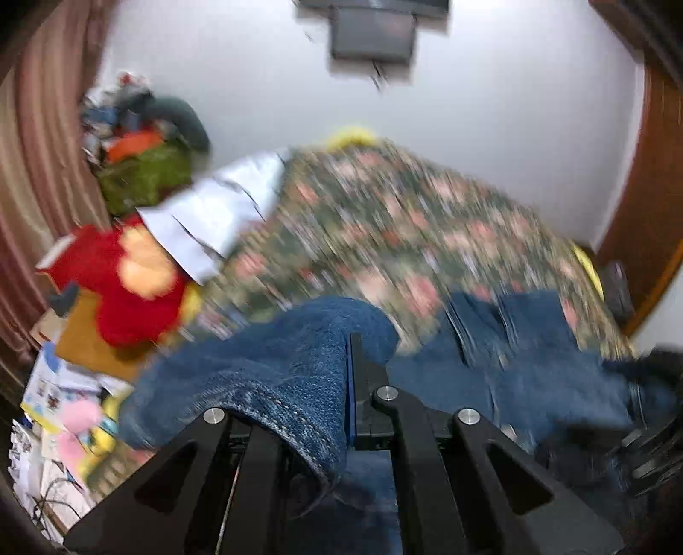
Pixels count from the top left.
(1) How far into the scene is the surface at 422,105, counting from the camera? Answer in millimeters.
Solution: 1119
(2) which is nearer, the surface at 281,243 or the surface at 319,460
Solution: surface at 319,460
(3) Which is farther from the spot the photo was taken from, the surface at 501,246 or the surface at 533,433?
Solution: surface at 501,246
